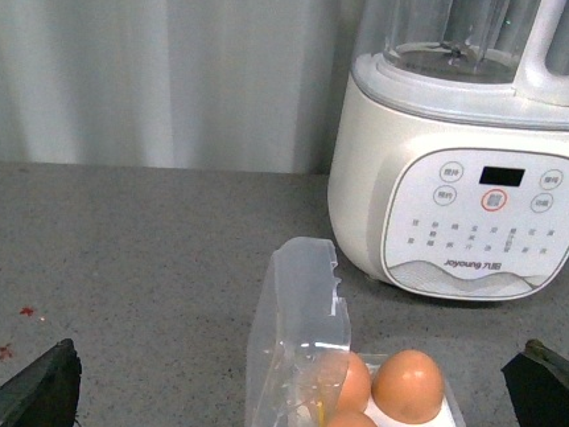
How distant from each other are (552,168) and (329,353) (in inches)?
10.17

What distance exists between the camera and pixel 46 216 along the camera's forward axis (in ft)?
1.819

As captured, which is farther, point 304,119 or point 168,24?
point 304,119

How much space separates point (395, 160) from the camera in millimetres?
409

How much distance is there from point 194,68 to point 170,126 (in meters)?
0.074

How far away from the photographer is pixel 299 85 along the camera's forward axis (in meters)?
0.633

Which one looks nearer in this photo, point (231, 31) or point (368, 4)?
point (368, 4)

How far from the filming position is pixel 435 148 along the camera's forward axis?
391mm

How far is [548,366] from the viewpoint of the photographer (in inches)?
3.58

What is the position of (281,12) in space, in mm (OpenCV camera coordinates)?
(-4, -221, 599)

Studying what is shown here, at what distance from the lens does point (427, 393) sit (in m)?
0.316

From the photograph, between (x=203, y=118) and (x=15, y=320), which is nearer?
(x=15, y=320)

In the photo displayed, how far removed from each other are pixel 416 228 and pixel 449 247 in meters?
0.033

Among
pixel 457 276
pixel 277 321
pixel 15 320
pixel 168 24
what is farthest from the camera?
pixel 168 24

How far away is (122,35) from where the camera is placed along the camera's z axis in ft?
1.984

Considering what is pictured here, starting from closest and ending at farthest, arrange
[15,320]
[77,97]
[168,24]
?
[15,320]
[168,24]
[77,97]

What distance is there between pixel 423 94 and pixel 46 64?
0.435 metres

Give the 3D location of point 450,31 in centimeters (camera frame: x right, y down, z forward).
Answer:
(15.5, -17.0, 51.7)

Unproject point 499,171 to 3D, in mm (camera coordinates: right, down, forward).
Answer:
(155, -30, 396)

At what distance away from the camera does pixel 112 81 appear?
637mm

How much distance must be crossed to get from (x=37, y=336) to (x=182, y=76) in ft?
1.151

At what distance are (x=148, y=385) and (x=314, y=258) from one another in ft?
0.560

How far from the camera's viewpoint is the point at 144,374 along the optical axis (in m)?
0.367
